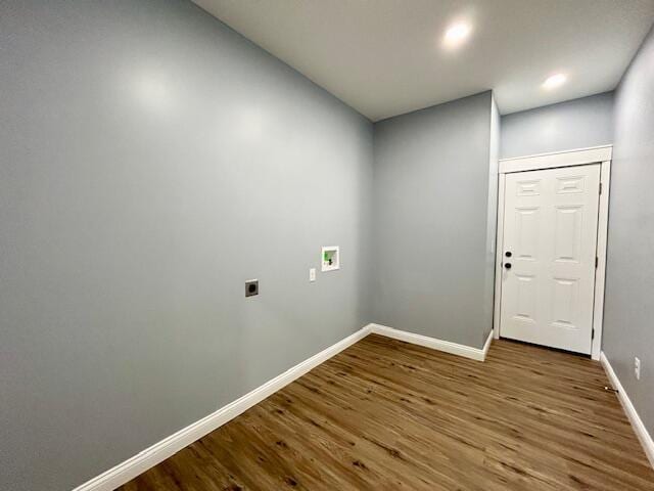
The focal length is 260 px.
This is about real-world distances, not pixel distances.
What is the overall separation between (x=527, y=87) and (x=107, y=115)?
3424mm

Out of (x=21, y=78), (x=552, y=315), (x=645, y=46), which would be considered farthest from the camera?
(x=552, y=315)

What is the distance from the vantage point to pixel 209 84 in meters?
1.69

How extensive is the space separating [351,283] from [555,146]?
9.05 ft

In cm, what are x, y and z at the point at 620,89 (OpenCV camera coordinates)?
(270, -143, 236)

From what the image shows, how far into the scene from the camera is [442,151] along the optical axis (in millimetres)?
2871

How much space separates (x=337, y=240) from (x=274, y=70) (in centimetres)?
167

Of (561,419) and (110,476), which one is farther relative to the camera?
(561,419)

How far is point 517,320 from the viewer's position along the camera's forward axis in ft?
10.3

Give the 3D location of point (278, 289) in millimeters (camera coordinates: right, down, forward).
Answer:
(-416, 381, 2201)

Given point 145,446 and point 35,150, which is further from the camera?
point 145,446

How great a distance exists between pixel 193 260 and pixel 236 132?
95 centimetres

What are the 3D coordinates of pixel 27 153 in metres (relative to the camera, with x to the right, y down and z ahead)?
(-1.27, -0.39, 1.08)

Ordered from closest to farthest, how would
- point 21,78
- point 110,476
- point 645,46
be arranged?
point 21,78, point 110,476, point 645,46

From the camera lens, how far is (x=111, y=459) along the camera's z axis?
4.39 ft

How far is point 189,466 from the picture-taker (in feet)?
4.87

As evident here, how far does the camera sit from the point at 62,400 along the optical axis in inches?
46.9

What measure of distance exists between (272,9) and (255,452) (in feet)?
9.14

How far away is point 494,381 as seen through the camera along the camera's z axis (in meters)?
2.35

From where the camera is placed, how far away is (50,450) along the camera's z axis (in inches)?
45.8

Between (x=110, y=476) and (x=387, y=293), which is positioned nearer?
(x=110, y=476)

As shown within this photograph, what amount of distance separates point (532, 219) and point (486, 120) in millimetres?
1295

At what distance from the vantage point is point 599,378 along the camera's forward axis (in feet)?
7.73
